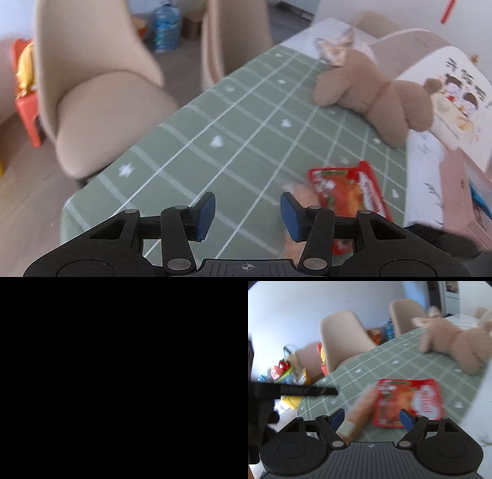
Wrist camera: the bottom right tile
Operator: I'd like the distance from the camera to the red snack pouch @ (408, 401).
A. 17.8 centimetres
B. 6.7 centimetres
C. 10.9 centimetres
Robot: A. 17.8 centimetres
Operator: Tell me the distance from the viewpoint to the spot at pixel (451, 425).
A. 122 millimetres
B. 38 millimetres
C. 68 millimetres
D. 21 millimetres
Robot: C. 68 millimetres
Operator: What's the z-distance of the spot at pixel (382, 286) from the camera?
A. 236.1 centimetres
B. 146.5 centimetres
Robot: B. 146.5 centimetres
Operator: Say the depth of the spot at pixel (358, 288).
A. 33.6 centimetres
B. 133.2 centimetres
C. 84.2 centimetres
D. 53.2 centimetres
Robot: B. 133.2 centimetres
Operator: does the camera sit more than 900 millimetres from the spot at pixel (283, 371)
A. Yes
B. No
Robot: A. Yes
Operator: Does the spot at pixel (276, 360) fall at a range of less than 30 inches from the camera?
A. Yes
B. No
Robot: B. No
